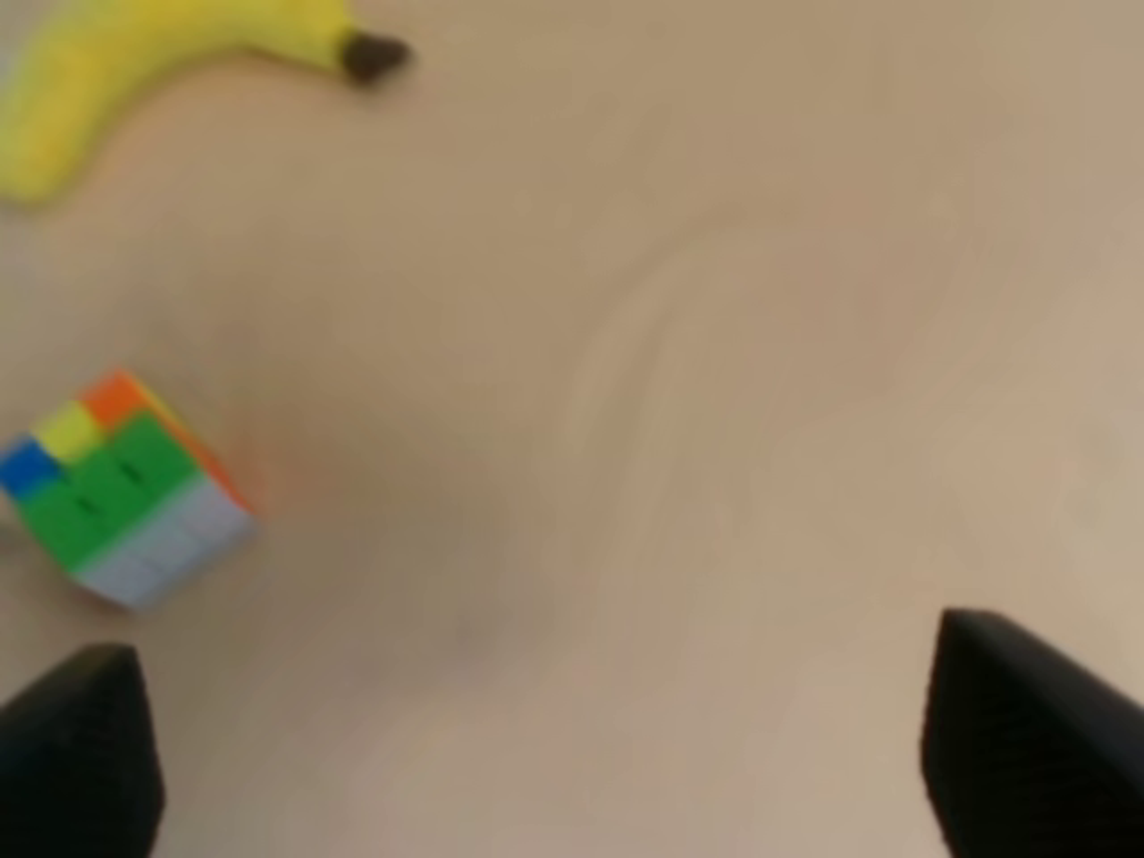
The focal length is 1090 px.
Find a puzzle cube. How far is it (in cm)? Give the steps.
Position in the image: (117, 492)
Edges: (60, 408), (182, 578)
Apparent size = sqrt((182 - 60)^2 + (578 - 408)^2) = 209 px
Actual size: about 7.5 cm
Depth = focal length * actual size / apparent size = 1090 * 7.5 / 209 = 39.1 cm
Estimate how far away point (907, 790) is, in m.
0.382
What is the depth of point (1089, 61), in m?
0.480
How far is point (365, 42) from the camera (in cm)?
47.3
